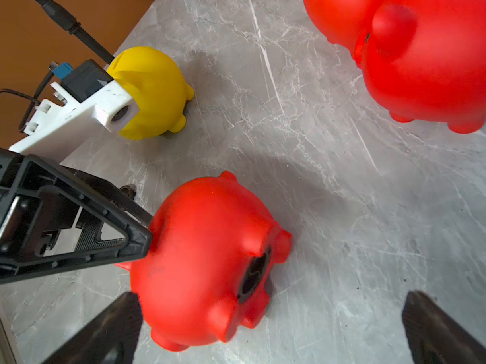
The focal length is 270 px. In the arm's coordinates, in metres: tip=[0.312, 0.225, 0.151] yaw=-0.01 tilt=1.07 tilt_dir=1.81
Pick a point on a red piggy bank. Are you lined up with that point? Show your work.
Red piggy bank: at (461, 30)
Where the gripper would land if it went straight down: (347, 320)
Gap right in the picture: about 0.107 m
Gap up in the picture: about 0.142 m
Picture right, in the arm's axes = (cos(yaw), sin(yaw)) = (cos(-0.01), sin(-0.01)) = (1.000, -0.010)
Picture up, in the arm's axes = (-sin(yaw), cos(yaw)) = (0.010, 1.000)
Move = gap right * picture right + gap up * picture up = 0.107 * (1.000, -0.010) + 0.142 * (0.010, 1.000) = (0.108, 0.141) m
Goal = tip + move = (0.312, 0.225) + (0.108, 0.141) = (0.420, 0.366) m
Length of the move = sqrt(0.108^2 + 0.141^2) = 0.178 m
Lined up (within 0.02 m)? 0.178 >= 0.02, so no
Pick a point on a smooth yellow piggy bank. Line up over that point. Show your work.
Smooth yellow piggy bank: at (143, 69)
Where the gripper would land if it went straight down: (347, 320)
Gap right in the picture: about -0.193 m
Gap up in the picture: about 0.243 m
Picture right, in the arm's axes = (cos(yaw), sin(yaw)) = (cos(-0.01), sin(-0.01)) = (1.000, -0.010)
Picture up, in the arm's axes = (-sin(yaw), cos(yaw)) = (0.010, 1.000)
Move = gap right * picture right + gap up * picture up = -0.193 * (1.000, -0.010) + 0.243 * (0.010, 1.000) = (-0.191, 0.245) m
Goal = tip + move = (0.312, 0.225) + (-0.191, 0.245) = (0.121, 0.470) m
Length of the move = sqrt((-0.191)^2 + 0.245^2) = 0.311 m
Lined up to begin with (within 0.02 m)? 0.311 >= 0.02, so no
